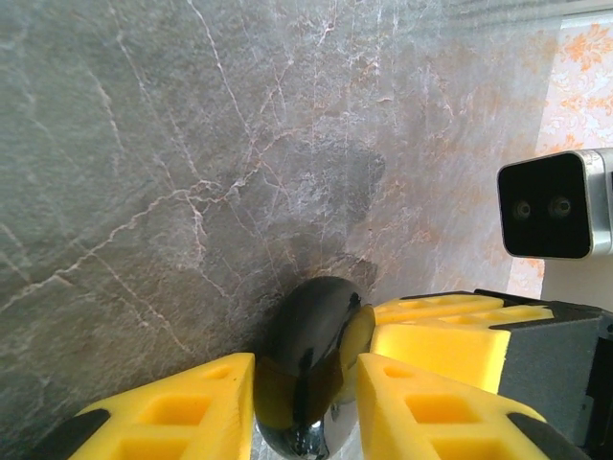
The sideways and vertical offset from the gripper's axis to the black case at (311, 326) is 0.001 meters right and 0.011 meters up.
